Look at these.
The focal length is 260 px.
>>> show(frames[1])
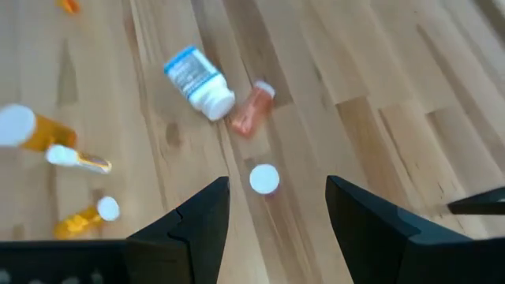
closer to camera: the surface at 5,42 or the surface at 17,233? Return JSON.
{"result": "surface at 17,233"}
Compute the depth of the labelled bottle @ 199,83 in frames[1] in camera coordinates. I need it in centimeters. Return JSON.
{"result_cm": 28.6}
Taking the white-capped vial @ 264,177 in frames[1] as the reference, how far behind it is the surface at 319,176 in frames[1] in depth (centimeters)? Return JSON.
{"result_cm": 5.6}
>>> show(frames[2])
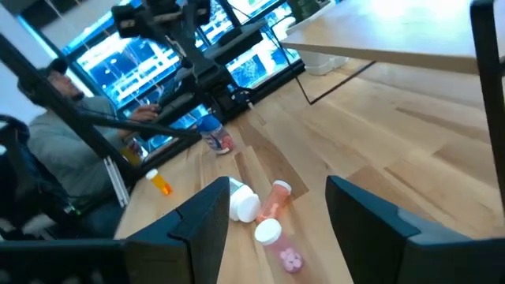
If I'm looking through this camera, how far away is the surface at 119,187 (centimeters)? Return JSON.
{"result_cm": 69.1}
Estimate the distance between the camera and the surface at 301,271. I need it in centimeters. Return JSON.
{"result_cm": 26.3}
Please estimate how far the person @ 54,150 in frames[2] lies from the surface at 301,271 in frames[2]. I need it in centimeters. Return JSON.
{"result_cm": 130.5}
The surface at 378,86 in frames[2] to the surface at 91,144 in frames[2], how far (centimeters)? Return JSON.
{"result_cm": 72.4}
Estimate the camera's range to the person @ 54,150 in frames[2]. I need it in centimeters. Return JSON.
{"result_cm": 114.1}
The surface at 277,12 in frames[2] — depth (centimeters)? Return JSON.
{"result_cm": 348.8}
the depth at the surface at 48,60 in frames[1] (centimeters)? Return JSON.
{"result_cm": 36.4}
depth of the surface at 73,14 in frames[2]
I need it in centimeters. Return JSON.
{"result_cm": 295.8}
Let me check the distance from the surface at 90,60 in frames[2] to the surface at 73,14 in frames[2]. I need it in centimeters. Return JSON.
{"result_cm": 51.7}
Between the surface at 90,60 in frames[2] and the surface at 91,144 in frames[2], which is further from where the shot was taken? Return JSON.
{"result": "surface at 90,60 in frames[2]"}
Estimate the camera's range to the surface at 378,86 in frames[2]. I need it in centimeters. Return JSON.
{"result_cm": 47.7}
